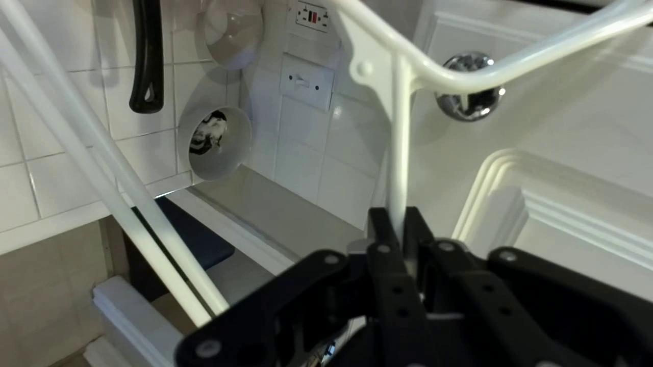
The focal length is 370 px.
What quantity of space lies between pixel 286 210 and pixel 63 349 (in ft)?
5.880

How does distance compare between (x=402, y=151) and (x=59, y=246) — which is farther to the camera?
(x=59, y=246)

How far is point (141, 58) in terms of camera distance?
0.405 meters

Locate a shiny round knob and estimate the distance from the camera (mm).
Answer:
(472, 108), 171 mm

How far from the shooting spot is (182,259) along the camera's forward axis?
18.4 cm

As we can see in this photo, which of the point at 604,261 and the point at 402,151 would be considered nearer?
the point at 402,151

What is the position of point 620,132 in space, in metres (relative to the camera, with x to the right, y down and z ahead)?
(0.122, -0.023, 0.157)

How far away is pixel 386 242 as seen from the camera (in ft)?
0.432

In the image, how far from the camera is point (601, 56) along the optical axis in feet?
0.504

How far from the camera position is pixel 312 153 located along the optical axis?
2.258 feet

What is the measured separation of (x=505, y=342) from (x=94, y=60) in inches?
23.93

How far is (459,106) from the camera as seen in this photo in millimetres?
174

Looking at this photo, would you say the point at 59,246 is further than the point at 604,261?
Yes

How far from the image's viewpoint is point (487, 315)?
87 millimetres

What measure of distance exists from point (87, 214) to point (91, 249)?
4.453 ft

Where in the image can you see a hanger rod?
(400, 138)

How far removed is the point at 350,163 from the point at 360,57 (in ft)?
1.621

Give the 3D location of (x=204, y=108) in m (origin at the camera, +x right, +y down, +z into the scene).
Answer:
(-0.225, -0.141, 0.674)

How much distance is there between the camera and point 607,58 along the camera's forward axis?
6.01 inches
